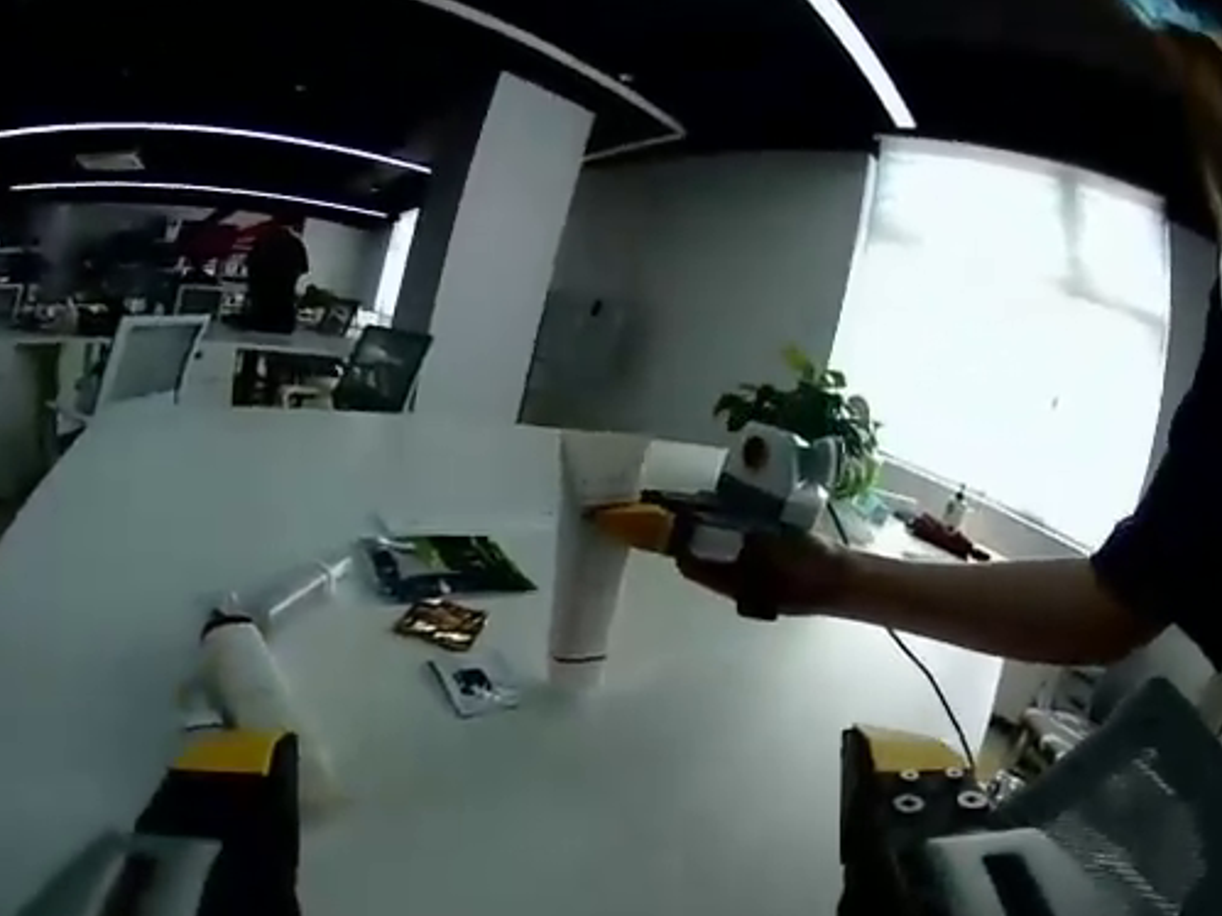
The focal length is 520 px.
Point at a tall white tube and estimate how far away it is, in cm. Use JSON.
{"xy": [601, 464], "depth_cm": 30.5}
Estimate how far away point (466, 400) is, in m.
3.05
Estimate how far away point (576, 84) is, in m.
2.49
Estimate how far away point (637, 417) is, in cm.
336.1
